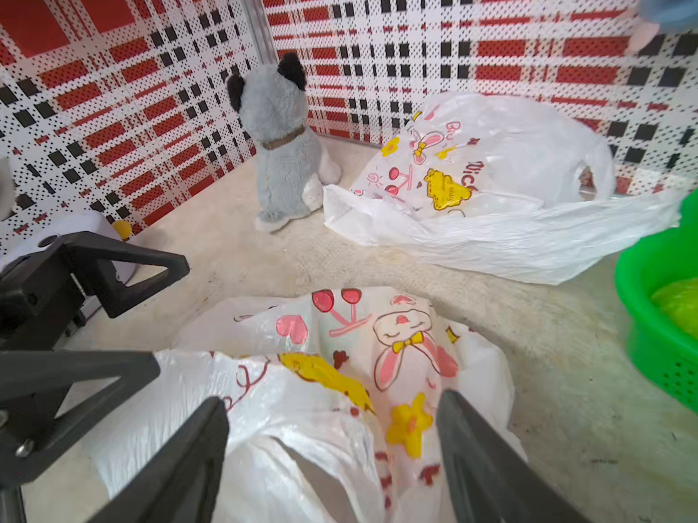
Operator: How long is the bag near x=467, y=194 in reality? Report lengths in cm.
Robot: 39.6 cm
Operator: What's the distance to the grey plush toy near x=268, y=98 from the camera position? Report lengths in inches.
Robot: 18.3 in
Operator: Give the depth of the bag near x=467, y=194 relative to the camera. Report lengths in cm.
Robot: 42.4 cm
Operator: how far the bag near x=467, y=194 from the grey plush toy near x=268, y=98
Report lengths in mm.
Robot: 318 mm
